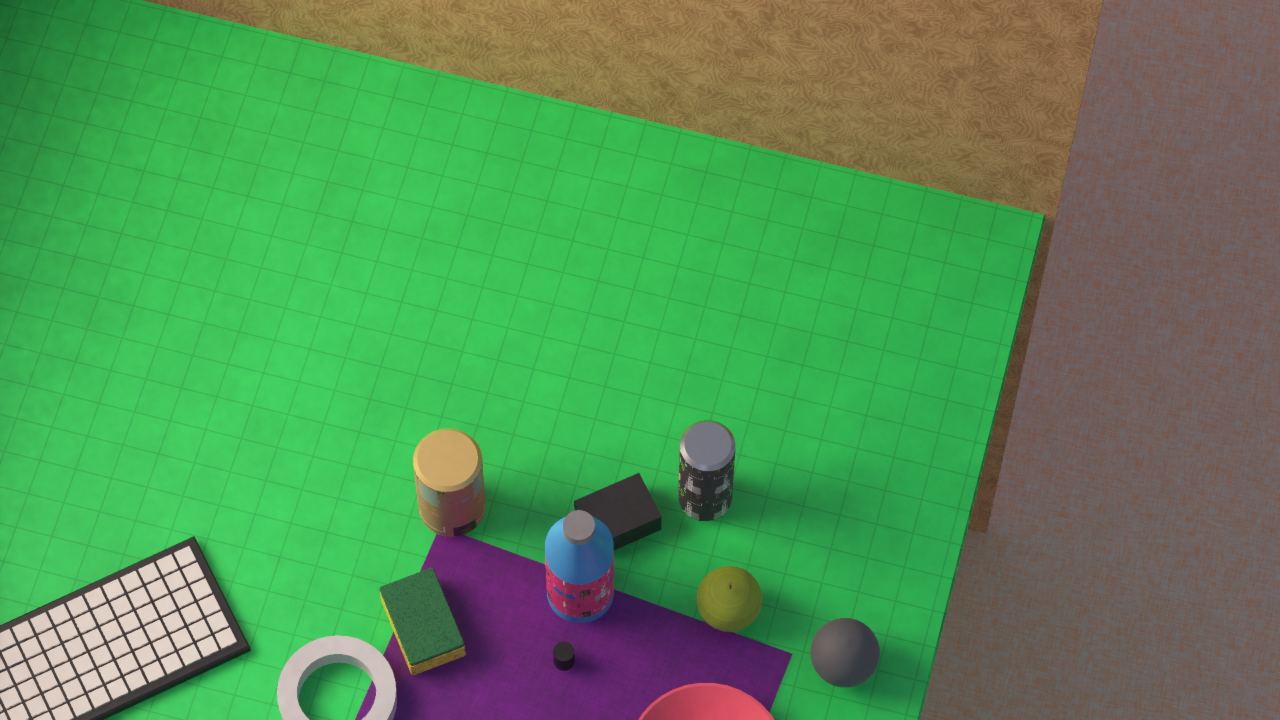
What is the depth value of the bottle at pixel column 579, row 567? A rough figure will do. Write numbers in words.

Three hundred seventy-six centimetres

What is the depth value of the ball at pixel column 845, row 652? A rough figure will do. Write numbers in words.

Three hundred eighty centimetres

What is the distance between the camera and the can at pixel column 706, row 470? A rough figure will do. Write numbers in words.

Three hundred eighty centimetres

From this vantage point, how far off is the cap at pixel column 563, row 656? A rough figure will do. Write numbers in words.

Three hundred eighty-three centimetres

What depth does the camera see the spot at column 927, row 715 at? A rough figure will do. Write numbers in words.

Four hundred seventy-three centimetres

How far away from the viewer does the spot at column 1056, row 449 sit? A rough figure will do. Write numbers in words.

Four hundred eighty-eight centimetres

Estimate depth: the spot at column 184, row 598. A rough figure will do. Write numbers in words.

Three hundred eighty-seven centimetres

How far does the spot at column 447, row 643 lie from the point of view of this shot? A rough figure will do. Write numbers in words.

Three hundred eighty-three centimetres

